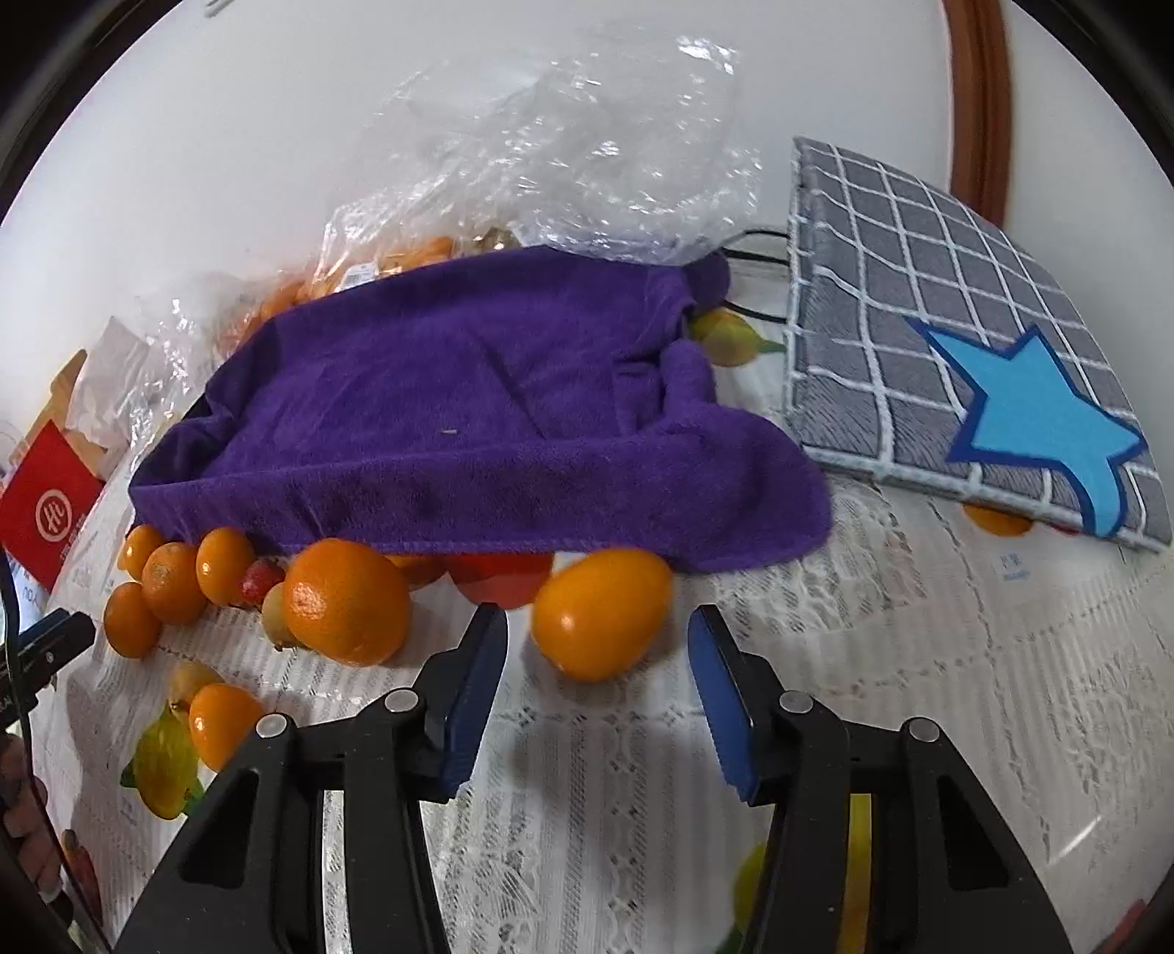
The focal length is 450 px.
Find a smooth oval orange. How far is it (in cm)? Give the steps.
Pixel: (601, 610)
Edge pixels: (551, 662), (657, 556)
Apparent size = sqrt((657 - 551)^2 + (662 - 556)^2) = 150 px
Real size ≈ 4.0 cm
Depth = focal length * real size / apparent size = 450 * 4.0 / 150 = 12.0 cm
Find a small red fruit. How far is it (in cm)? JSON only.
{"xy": [263, 574], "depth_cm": 14.0}
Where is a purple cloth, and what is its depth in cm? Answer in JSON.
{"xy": [527, 398], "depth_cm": 20.3}
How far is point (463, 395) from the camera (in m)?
0.213
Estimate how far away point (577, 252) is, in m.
0.251
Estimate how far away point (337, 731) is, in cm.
6.9
